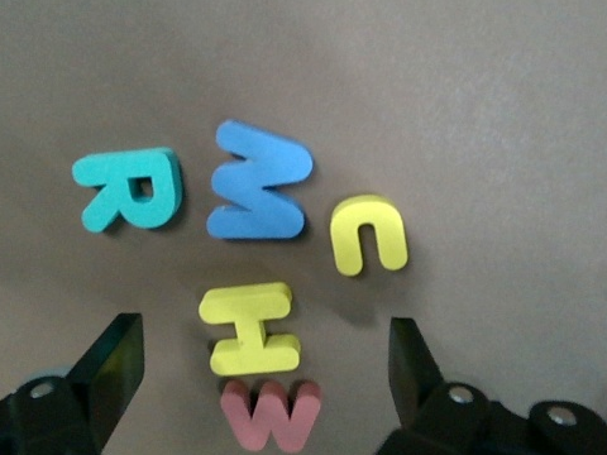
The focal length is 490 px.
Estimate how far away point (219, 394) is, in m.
0.181
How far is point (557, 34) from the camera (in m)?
0.147
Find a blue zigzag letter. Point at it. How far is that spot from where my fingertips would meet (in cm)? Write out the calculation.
Where the fingertips would meet: at (266, 347), depth ≈ 16.4 cm
Blue zigzag letter: at (277, 162), depth ≈ 15.4 cm
Ahead = object depth - fingertip depth = 15.4 - 16.4 = -1.0 cm
Right of the fingertips ≈ 0.4 cm
Down from the fingertips ≈ -6.2 cm
Straight-line distance = sqrt(ahead^2 + right^2 + down^2) = sqrt((-1.0)^2 + 0.4^2 + (-6.2)^2) = 6.3 cm
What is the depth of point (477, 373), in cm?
17.1
